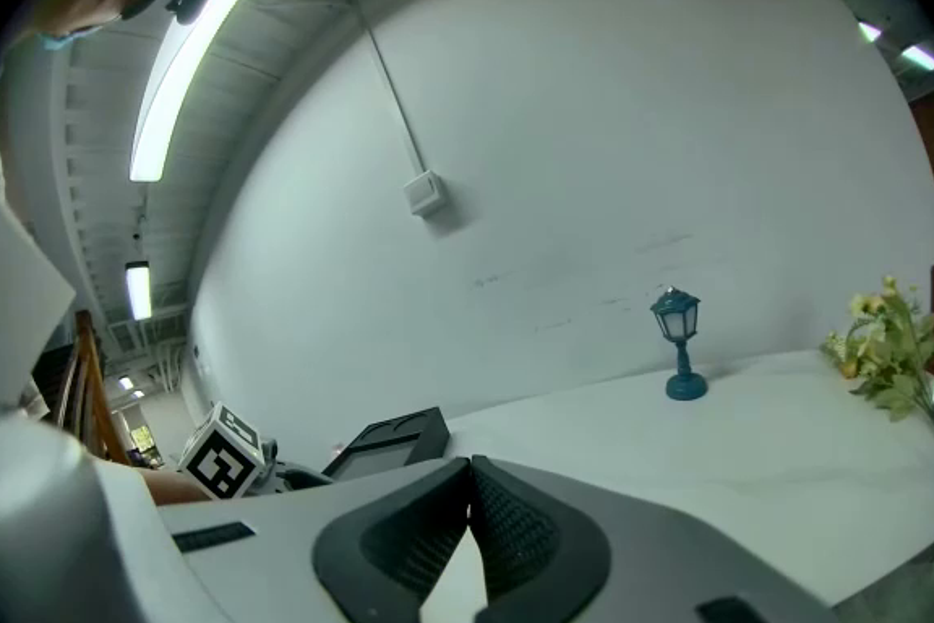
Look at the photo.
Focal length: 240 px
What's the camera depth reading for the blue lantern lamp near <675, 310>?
0.324 metres.

